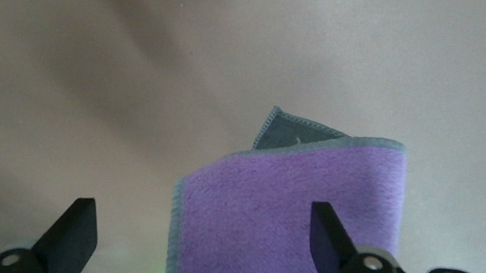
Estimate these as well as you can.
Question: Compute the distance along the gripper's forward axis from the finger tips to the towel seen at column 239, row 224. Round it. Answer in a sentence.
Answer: The towel is 3 cm ahead.

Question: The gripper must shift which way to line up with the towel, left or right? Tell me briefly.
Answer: Hmm, right.

